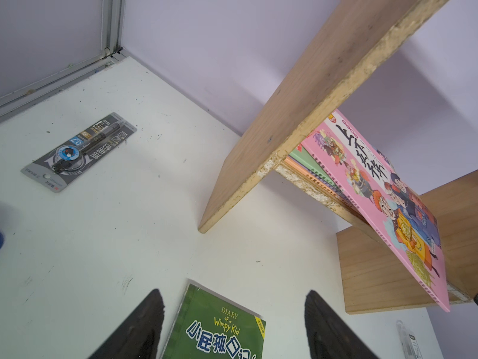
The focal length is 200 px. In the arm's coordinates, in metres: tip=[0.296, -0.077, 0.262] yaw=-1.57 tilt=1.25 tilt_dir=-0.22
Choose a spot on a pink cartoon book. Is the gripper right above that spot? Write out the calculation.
Pink cartoon book: at (359, 168)
Where the gripper would land: (126, 341)
Error right in the image ≈ 0.194 m
Error up in the image ≈ 0.171 m
Image right, in the arm's axes = (cos(yaw), sin(yaw)) = (cos(-1.57), sin(-1.57)) = (0.001, -1.000)
Image up, in the arm's axes = (-sin(yaw), cos(yaw)) = (1.000, 0.001)
Move = error right * image right + error up * image up = 0.194 * (0.001, -1.000) + 0.171 * (1.000, 0.001) = (0.171, -0.194) m
Goal = tip + move = (0.296, -0.077) + (0.171, -0.194) = (0.467, -0.271) m
Distance to move = sqrt(0.171^2 + (-0.194)^2) = 0.259 m
Lined up (within 0.02 m)? 0.259 >= 0.02, so no
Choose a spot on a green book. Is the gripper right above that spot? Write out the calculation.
Green book: at (215, 329)
Where the gripper would land: (126, 341)
Error right in the image ≈ 0.117 m
Error up in the image ≈ 0.017 m
Image right, in the arm's axes = (cos(yaw), sin(yaw)) = (cos(-1.57), sin(-1.57)) = (0.001, -1.000)
Image up, in the arm's axes = (-sin(yaw), cos(yaw)) = (1.000, 0.001)
Move = error right * image right + error up * image up = 0.117 * (0.001, -1.000) + 0.017 * (1.000, 0.001) = (0.017, -0.117) m
Goal = tip + move = (0.296, -0.077) + (0.017, -0.117) = (0.313, -0.194) m
Distance to move = sqrt(0.017^2 + (-0.117)^2) = 0.118 m
Lined up (within 0.02 m)? 0.118 >= 0.02, so no
